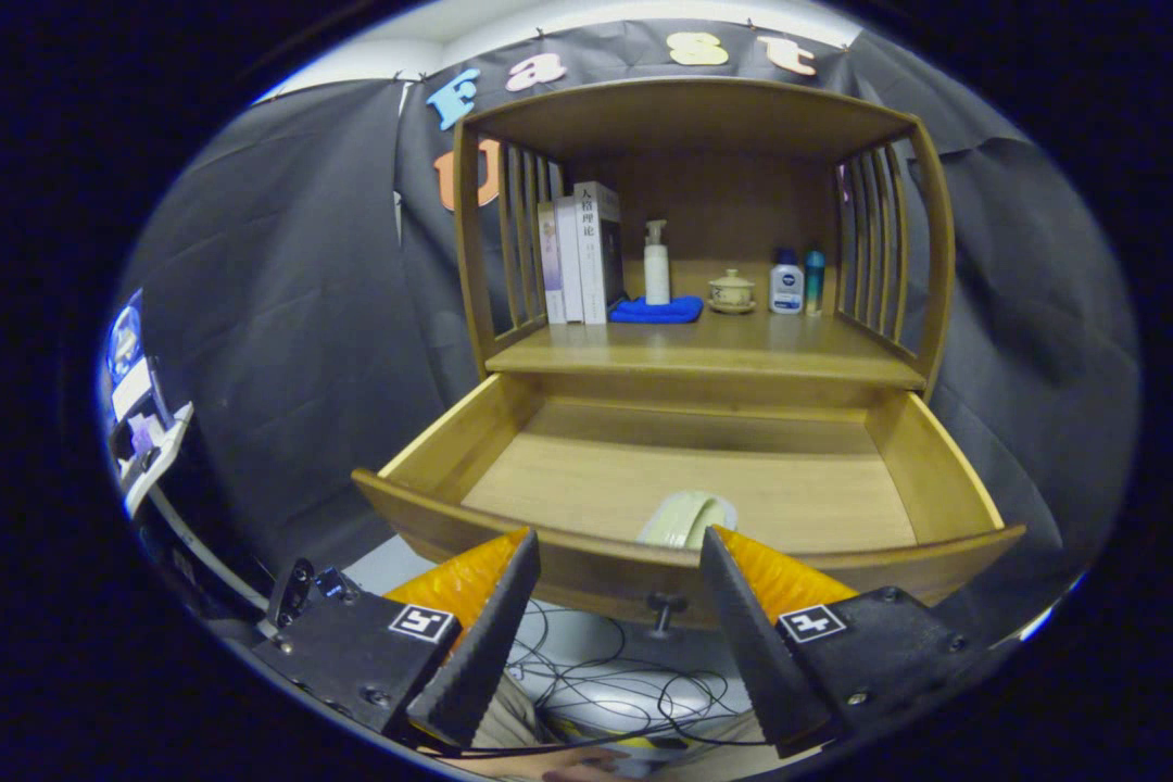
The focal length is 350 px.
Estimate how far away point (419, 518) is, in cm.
21.6
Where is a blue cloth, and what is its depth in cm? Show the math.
Position in the image: (682, 311)
Opposite edges: (611, 311), (700, 309)
Span in pixels = sqrt((700 - 611)^2 + (311 - 309)^2) = 89 px
Physical span: about 15.0 cm
Distance = focal length * physical span / span in pixels = 350 * 15.0 / 89 = 59.0 cm
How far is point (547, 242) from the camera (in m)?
0.511
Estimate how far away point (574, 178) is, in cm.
56.4
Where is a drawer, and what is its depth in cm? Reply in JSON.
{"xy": [560, 452], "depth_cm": 43.5}
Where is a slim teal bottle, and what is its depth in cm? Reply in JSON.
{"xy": [812, 256], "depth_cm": 52.9}
